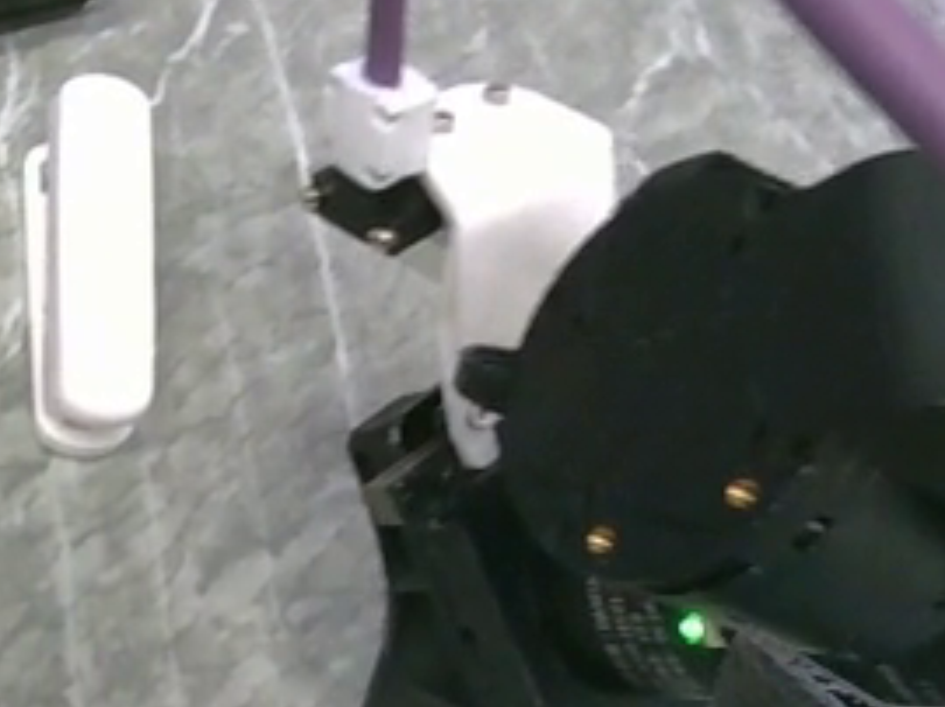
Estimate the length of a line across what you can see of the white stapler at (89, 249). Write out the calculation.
Real size ~ 11.0 cm
Edge pixels: (89, 75), (89, 453)
Size in pixels = 453 - 75 = 378 px
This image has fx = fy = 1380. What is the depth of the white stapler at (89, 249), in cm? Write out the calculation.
Depth = focal length * real size / size in pixels = 1380 * 11.0 / 378 = 40.2 cm
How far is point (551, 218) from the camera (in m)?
0.270
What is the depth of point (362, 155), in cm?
26.0
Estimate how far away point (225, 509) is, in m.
0.427
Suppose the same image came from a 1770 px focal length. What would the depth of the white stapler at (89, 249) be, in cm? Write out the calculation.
Depth = focal length * real size / size in pixels = 1770 * 11.0 / 378 = 51.5 cm
